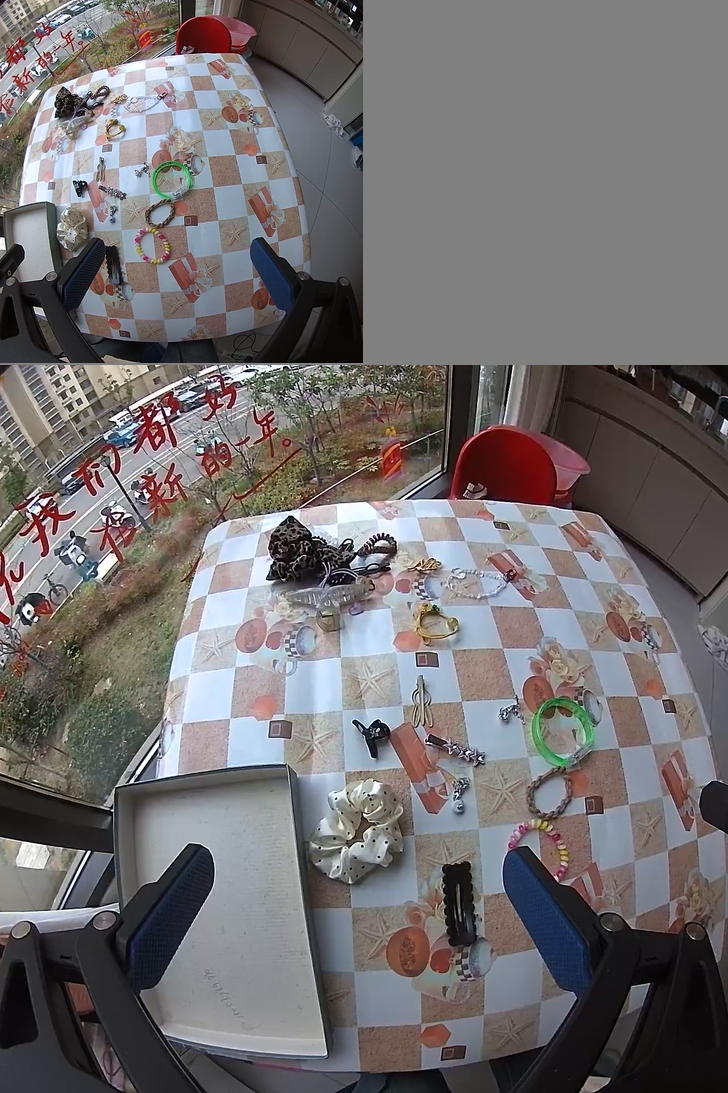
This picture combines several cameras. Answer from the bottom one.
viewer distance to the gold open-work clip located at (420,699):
14.2 inches
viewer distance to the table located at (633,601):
15.7 inches
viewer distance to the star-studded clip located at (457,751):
13.3 inches
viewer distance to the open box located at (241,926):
11.3 inches
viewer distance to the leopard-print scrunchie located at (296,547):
16.2 inches
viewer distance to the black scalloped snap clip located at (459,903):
11.3 inches
